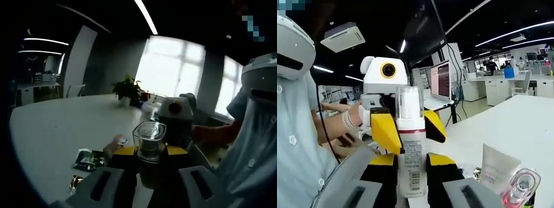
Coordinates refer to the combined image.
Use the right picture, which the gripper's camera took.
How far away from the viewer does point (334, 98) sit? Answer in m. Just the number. 4.256
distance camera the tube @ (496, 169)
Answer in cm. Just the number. 9.5
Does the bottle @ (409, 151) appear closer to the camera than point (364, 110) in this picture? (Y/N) Y
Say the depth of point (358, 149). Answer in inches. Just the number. 9.7
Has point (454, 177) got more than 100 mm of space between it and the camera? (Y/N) N
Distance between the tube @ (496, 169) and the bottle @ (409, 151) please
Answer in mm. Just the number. 110
